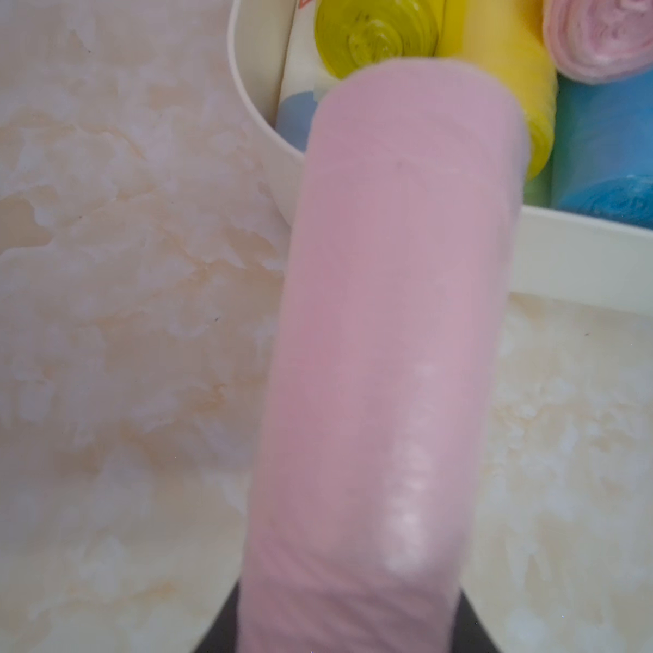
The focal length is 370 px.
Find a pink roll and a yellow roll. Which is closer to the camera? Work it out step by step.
Pink roll: at (417, 151), depth ≈ 6.8 cm
Yellow roll: at (366, 32), depth ≈ 12.5 cm
Comparison: 6.8 < 12.5
Closer: pink roll
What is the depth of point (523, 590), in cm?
16.1
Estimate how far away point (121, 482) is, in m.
0.154
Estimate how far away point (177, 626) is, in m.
0.145
